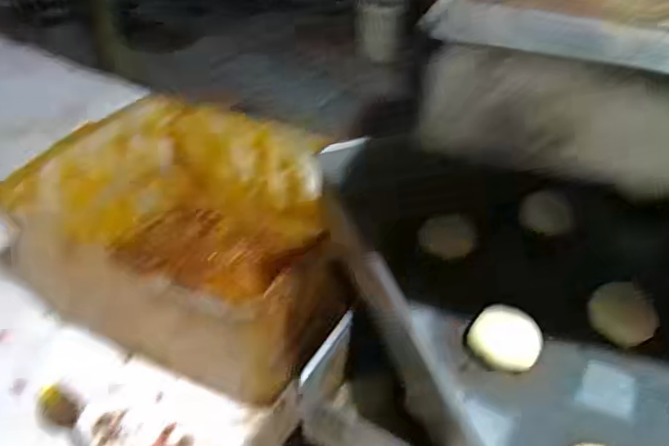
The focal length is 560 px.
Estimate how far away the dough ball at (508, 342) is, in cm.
40.8
